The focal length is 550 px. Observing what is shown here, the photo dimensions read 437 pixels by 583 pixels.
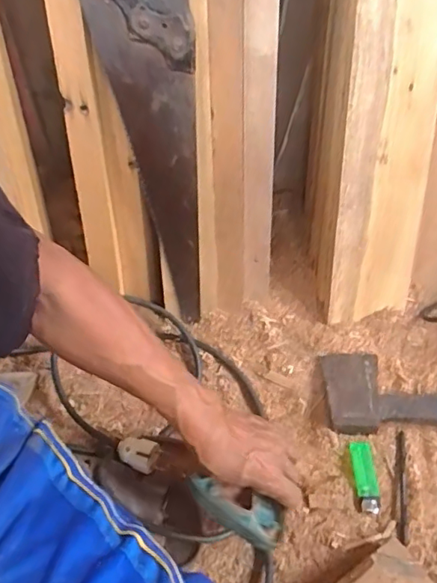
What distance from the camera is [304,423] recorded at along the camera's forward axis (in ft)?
2.336

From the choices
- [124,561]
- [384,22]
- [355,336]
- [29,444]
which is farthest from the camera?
[355,336]

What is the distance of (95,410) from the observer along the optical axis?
72.7 centimetres

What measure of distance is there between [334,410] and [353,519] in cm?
12.9

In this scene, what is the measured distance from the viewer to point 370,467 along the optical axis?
0.670m

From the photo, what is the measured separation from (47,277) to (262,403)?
391 mm

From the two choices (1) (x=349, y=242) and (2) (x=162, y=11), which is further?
(1) (x=349, y=242)

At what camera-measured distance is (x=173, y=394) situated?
522 millimetres

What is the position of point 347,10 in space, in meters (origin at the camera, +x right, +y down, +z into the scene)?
(0.151, -0.329, 0.649)

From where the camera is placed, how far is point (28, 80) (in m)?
0.840

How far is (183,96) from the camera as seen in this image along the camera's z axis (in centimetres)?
59.9

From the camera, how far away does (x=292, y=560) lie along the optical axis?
616mm

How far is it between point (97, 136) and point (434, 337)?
20.95 inches

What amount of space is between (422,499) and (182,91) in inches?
21.49

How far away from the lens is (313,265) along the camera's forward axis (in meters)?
0.821

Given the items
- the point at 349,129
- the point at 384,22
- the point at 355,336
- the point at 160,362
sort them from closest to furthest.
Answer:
the point at 160,362, the point at 384,22, the point at 349,129, the point at 355,336

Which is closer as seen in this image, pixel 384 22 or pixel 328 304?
pixel 384 22

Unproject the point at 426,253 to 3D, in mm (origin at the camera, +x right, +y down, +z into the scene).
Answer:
(311, -57, 829)

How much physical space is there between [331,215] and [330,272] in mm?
81

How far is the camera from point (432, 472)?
0.675 metres

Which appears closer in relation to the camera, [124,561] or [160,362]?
[124,561]

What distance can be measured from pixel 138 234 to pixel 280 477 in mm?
358

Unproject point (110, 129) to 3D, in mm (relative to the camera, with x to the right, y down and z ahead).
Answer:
(-126, -188, 631)
